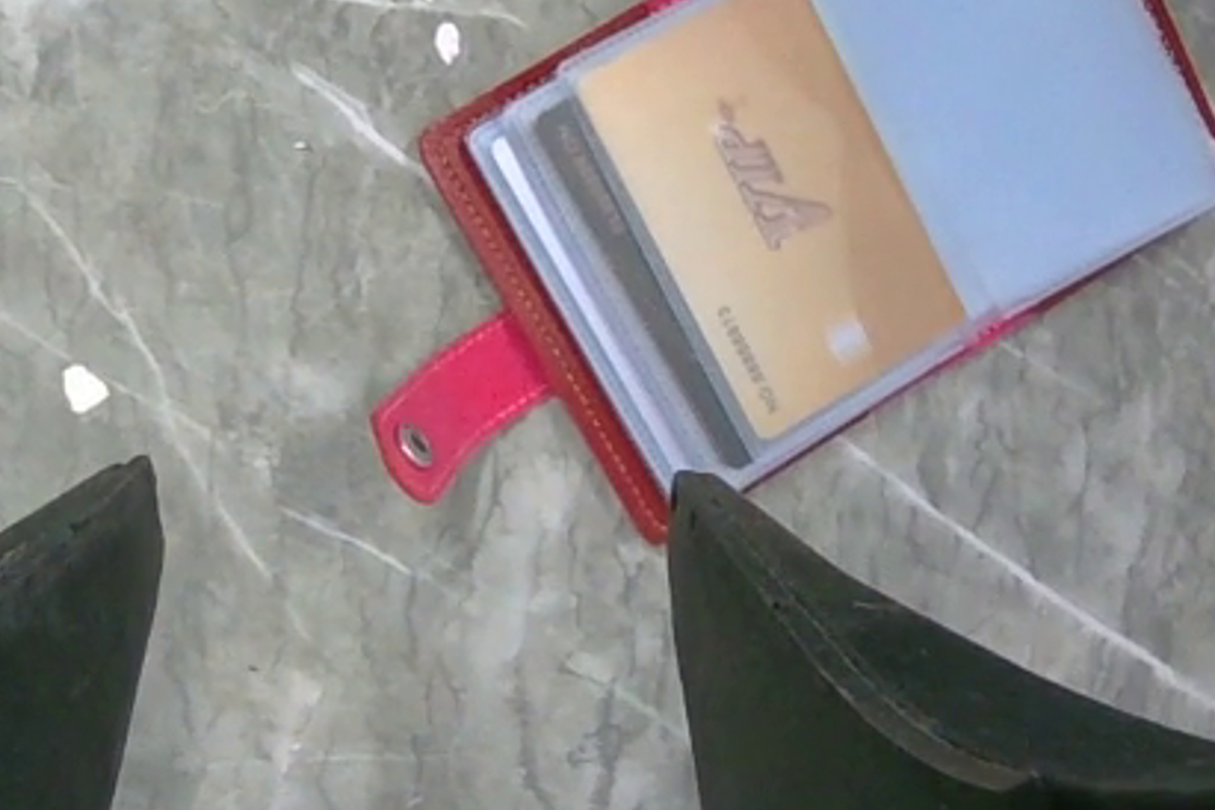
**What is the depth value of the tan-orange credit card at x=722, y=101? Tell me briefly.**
In camera coordinates, the tan-orange credit card at x=722, y=101 has a depth of 26.6 cm.

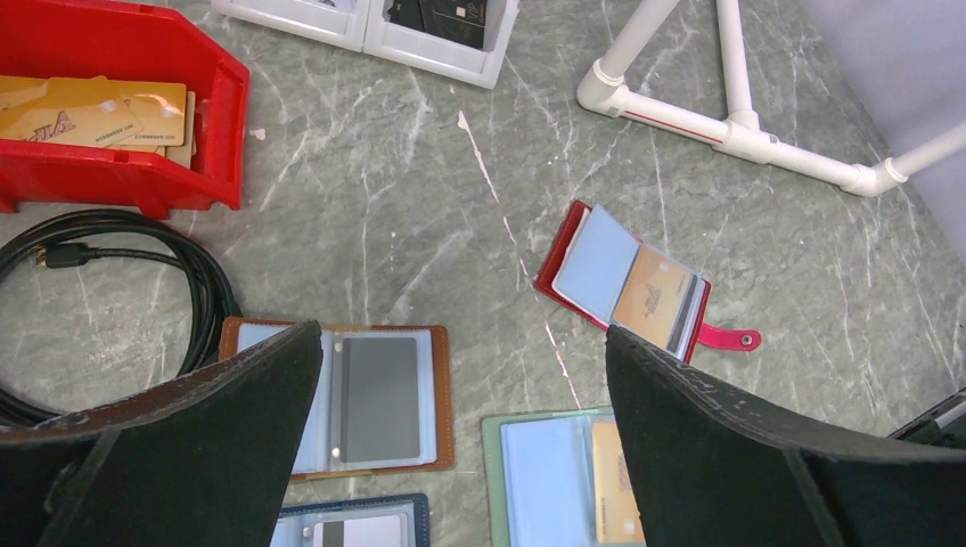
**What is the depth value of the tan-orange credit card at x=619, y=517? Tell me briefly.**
In camera coordinates, the tan-orange credit card at x=619, y=517 has a depth of 37.0 cm.

